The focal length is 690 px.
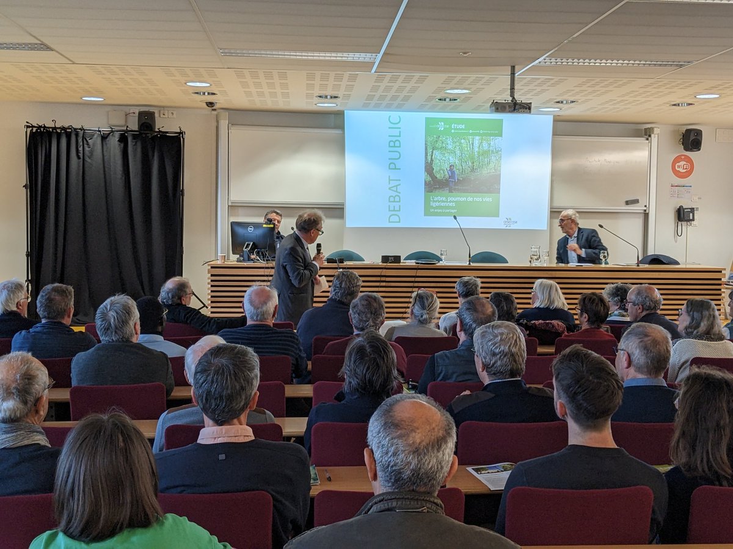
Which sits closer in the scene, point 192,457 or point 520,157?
point 192,457

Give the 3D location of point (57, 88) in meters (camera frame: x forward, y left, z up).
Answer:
(8.45, 3.78, 2.27)

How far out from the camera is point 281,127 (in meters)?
9.76

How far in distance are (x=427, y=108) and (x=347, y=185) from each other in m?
1.52

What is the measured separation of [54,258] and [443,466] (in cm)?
903

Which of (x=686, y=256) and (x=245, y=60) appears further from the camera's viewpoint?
(x=686, y=256)

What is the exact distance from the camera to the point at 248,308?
13.7 ft

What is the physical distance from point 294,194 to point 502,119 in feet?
10.3

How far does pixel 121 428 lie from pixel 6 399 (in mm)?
955

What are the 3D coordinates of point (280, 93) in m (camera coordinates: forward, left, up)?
(8.55, 1.06, 2.24)

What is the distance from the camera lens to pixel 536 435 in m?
2.52

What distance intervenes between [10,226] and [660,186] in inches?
375

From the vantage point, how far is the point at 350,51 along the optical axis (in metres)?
6.37

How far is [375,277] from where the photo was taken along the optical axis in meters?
7.83

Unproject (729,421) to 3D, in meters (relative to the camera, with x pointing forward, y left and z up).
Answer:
(2.10, -1.10, -0.45)

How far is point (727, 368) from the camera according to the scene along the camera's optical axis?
3859mm

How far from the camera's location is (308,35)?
5852 mm

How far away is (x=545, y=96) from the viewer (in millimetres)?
8578

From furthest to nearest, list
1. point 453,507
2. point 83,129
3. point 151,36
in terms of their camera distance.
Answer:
point 83,129, point 151,36, point 453,507

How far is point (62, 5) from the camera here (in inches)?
200

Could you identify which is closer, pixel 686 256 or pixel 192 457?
pixel 192 457

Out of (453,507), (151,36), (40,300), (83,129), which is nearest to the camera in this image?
(453,507)

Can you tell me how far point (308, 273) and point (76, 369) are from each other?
2.67 metres
